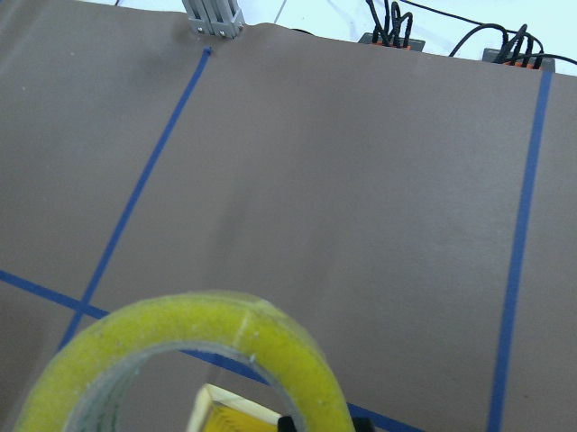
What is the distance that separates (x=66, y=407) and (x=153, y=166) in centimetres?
39.7

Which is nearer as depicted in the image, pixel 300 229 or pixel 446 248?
pixel 446 248

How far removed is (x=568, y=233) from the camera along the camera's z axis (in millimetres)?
385

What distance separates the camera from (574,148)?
0.417 meters

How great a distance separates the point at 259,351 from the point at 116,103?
503mm

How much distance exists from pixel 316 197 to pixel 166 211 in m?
0.168

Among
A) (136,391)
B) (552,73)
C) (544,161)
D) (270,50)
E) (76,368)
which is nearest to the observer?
(76,368)

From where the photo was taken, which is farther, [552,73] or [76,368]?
[552,73]

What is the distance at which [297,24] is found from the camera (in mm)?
691

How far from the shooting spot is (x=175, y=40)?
0.569 meters

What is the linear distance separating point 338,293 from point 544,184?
23.0cm

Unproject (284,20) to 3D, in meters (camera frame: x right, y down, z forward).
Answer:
(-0.007, -0.328, 0.699)

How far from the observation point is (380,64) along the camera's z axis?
49.8 centimetres

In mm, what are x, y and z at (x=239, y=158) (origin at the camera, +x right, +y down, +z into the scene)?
(-56, -64, 476)

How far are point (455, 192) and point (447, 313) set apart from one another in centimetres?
12.3

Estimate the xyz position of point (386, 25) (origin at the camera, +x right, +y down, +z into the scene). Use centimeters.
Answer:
(13.7, -26.7, 58.5)

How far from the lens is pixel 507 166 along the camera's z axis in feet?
1.381

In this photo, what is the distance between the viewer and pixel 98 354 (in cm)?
12.4

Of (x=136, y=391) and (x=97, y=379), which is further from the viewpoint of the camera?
(x=136, y=391)

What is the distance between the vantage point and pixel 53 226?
1.567 feet

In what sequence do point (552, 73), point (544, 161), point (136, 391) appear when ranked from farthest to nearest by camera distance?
1. point (552, 73)
2. point (544, 161)
3. point (136, 391)

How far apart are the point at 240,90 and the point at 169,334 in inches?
17.13

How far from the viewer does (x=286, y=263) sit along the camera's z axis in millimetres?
416
